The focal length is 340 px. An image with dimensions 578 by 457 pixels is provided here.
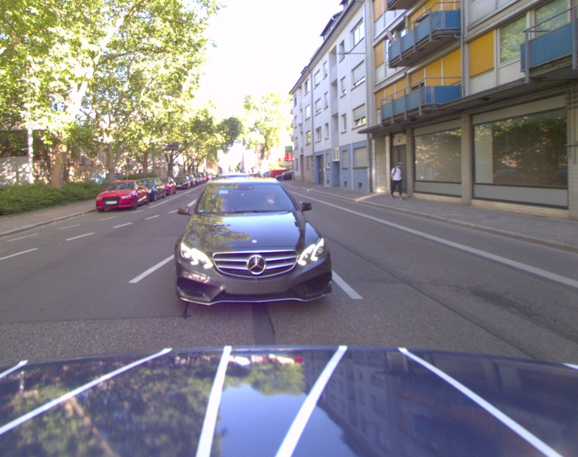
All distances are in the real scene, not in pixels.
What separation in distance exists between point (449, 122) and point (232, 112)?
1936 inches

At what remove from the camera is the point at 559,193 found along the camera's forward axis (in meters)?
10.6

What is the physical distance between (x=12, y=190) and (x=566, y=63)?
19335mm

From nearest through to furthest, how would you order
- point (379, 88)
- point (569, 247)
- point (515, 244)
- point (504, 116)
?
point (569, 247), point (515, 244), point (504, 116), point (379, 88)

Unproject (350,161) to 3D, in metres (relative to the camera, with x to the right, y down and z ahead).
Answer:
(4.26, -4.99, 25.74)

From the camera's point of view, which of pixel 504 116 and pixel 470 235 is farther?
pixel 504 116

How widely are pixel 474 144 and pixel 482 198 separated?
6.30ft

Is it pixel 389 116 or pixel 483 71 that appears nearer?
pixel 483 71

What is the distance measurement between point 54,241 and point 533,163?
20.7 meters

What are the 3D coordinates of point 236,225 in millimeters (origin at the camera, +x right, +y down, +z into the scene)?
(-755, -53, 4686)

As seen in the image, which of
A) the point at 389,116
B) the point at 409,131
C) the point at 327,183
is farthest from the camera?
the point at 327,183

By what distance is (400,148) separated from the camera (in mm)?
18528

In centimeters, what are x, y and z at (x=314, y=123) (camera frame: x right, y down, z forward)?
(248, -1103, 3543)

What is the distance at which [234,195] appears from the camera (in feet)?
17.4

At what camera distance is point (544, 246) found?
825cm

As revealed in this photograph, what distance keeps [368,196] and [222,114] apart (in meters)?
37.0

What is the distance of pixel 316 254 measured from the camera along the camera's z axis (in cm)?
409

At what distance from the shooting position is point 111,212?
48.7 ft

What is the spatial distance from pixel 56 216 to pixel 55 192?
342cm

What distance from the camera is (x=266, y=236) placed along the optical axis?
424cm

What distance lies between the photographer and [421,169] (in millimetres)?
17497

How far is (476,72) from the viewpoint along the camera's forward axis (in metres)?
12.7

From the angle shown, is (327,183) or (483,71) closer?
(483,71)
